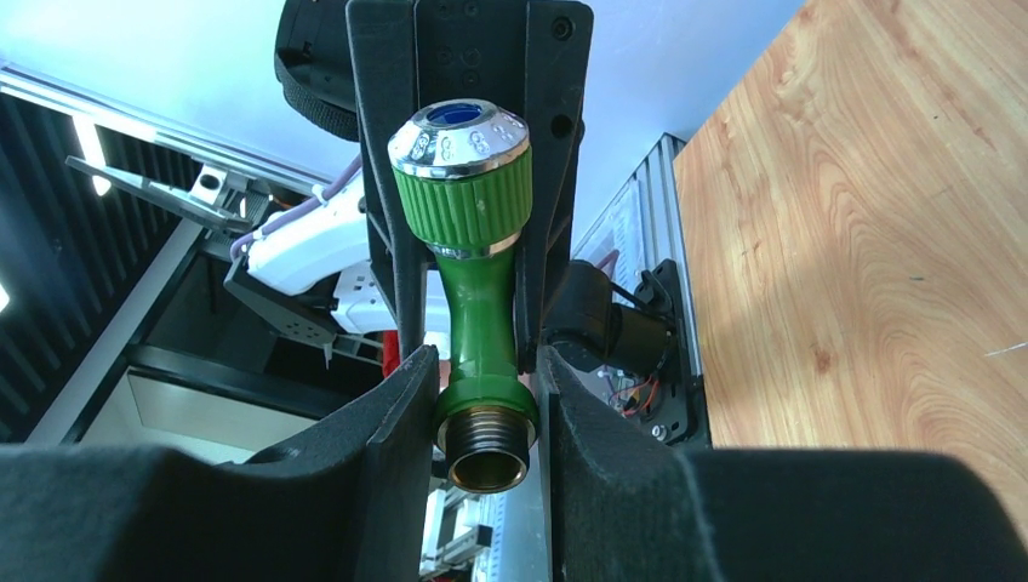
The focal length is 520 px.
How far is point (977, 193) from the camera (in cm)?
28.4
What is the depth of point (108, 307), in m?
3.702
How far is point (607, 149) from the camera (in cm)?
71.7
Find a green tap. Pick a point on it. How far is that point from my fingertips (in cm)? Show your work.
Where the fingertips would meet: pixel (488, 356), depth ≈ 14.9 cm
Green tap: pixel (483, 273), depth ≈ 14.3 cm
Ahead = object depth - fingertip depth = 14.3 - 14.9 = -0.6 cm
Right of the fingertips ≈ -0.1 cm
Down from the fingertips ≈ -2.3 cm
Total distance = √(ahead² + right² + down²) = √((-0.6)² + (-0.1)² + (-2.3)²) = 2.4 cm
